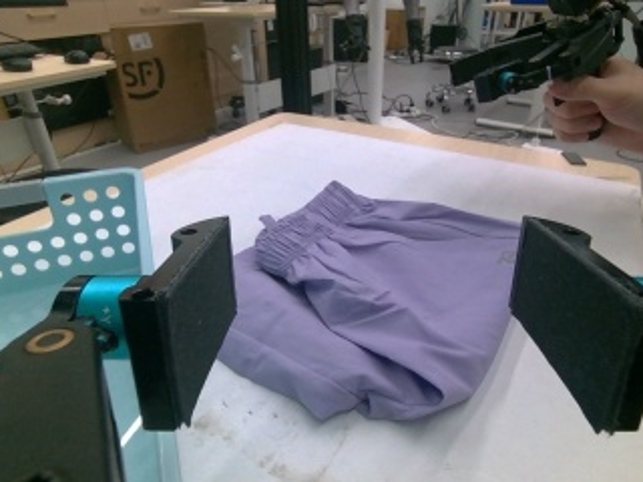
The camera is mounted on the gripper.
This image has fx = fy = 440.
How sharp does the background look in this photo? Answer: Slightly soft and blurry
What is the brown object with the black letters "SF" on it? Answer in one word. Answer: Box
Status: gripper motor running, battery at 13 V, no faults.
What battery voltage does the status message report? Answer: 13 V
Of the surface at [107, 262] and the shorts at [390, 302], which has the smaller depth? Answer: the shorts at [390, 302]
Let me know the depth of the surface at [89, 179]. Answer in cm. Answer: roughly 31.5 cm
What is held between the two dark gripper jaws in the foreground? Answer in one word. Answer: Nothing
